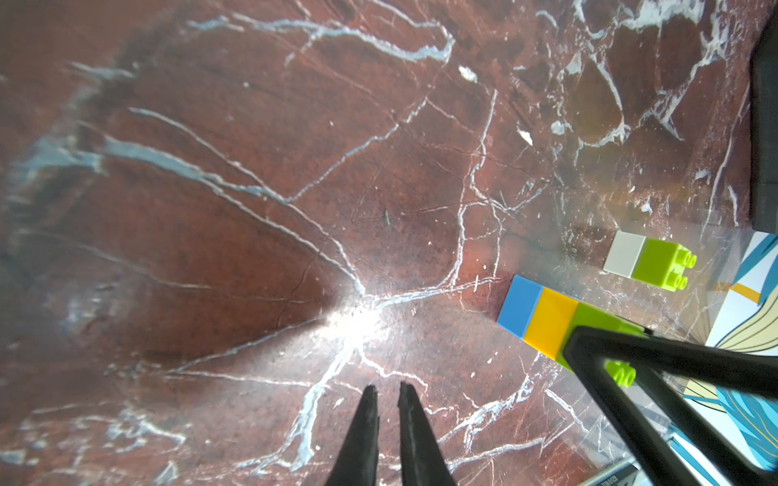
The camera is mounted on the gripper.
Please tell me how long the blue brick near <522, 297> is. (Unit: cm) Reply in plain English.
Best guess, 3.1 centimetres.

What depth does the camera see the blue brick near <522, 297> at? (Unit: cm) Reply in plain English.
Approximately 16.3 centimetres.

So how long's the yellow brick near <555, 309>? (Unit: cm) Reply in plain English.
My estimate is 3.2 centimetres.

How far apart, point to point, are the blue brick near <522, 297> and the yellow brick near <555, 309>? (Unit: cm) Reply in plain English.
I get 1.8 centimetres.

